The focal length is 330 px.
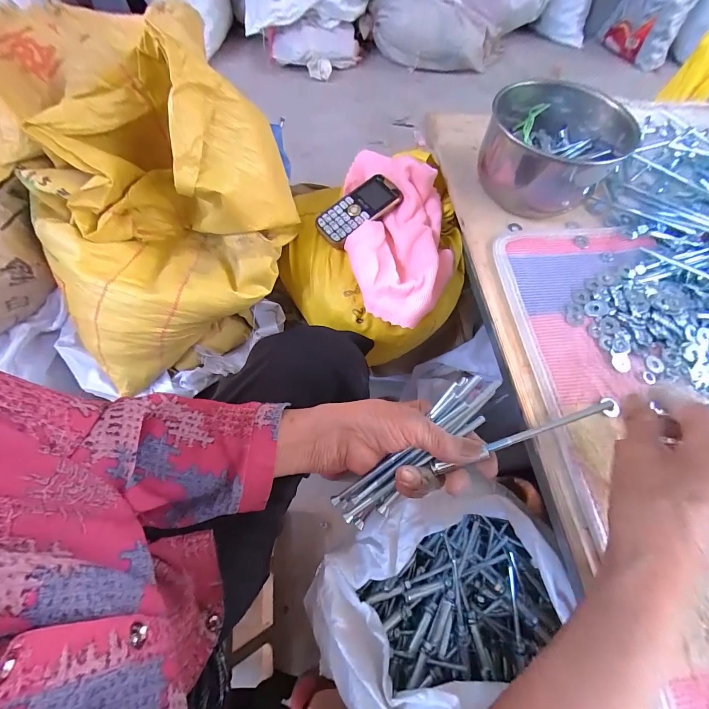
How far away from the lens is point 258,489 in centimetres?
30.1

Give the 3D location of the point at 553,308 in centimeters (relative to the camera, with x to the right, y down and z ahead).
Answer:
(22.1, -5.1, 36.7)

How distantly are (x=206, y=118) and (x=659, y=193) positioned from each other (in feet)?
1.95

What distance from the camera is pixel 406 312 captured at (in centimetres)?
43.2

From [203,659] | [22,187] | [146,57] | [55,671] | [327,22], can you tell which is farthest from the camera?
[327,22]

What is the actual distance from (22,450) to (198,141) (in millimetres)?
327

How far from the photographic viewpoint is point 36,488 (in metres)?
0.22

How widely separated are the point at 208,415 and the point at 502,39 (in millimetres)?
2544

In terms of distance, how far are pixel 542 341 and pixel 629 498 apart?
0.569 feet

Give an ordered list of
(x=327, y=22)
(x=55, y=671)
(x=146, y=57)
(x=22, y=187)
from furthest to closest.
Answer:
1. (x=327, y=22)
2. (x=22, y=187)
3. (x=146, y=57)
4. (x=55, y=671)

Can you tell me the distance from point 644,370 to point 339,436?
0.32 m

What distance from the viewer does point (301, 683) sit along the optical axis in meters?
0.56

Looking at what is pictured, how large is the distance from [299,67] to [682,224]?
1557 millimetres

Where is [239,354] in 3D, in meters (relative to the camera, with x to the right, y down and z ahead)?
(-0.195, 0.000, 0.559)

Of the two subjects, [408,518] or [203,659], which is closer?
[203,659]

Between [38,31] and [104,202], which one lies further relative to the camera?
[38,31]

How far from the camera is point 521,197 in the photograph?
1.385ft

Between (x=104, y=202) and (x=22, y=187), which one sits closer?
(x=104, y=202)

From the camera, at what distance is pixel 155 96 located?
38.6 centimetres

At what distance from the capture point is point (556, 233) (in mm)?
420

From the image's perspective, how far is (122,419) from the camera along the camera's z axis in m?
0.28

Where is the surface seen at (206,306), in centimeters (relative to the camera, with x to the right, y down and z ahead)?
(-18.8, -6.1, 41.9)

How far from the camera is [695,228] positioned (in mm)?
399
